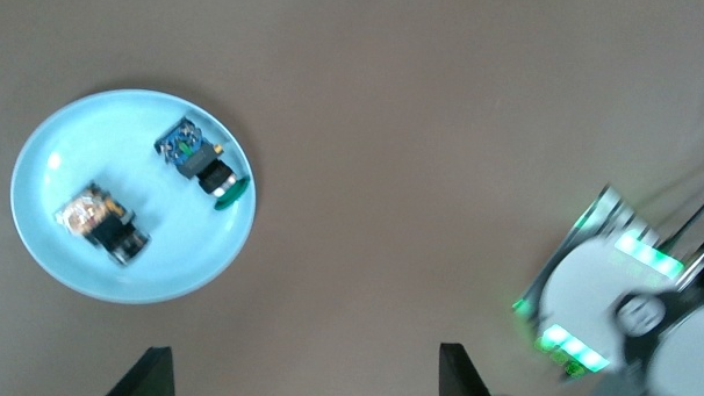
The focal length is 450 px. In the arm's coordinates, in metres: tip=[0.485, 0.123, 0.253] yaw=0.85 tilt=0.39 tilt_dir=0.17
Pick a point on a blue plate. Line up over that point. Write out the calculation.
Blue plate: at (55, 144)
Going straight down, the gripper lands at: (234, 166)
Error right in the picture ≈ -0.135 m
Error up in the picture ≈ 0.033 m
Picture right, in the arm's axes = (cos(yaw), sin(yaw)) = (cos(0.85), sin(0.85)) = (0.660, 0.751)
Picture up, in the arm's axes = (-sin(yaw), cos(yaw)) = (-0.751, 0.660)
Move = error right * picture right + error up * picture up = -0.135 * (0.660, 0.751) + 0.033 * (-0.751, 0.660) = (-0.114, -0.080) m
New position = tip + move = (0.485, 0.123) + (-0.114, -0.080) = (0.371, 0.043) m
Length of the move = sqrt((-0.114)^2 + (-0.080)^2) = 0.139 m
Lined up before moving (within 0.02 m)? 0.139 >= 0.02, so no
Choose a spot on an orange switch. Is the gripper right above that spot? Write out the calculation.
Orange switch: at (103, 224)
Going straight down, the gripper lands at: (234, 166)
Error right in the picture ≈ -0.108 m
Error up in the picture ≈ -0.030 m
Picture right, in the arm's axes = (cos(yaw), sin(yaw)) = (cos(0.85), sin(0.85)) = (0.660, 0.751)
Picture up, in the arm's axes = (-sin(yaw), cos(yaw)) = (-0.751, 0.660)
Move = error right * picture right + error up * picture up = -0.108 * (0.660, 0.751) + (-0.030) * (-0.751, 0.660) = (-0.049, -0.101) m
New position = tip + move = (0.485, 0.123) + (-0.049, -0.101) = (0.436, 0.022) m
Length of the move = sqrt((-0.049)^2 + (-0.101)^2) = 0.112 m
Lined up (within 0.02 m)? 0.112 >= 0.02, so no
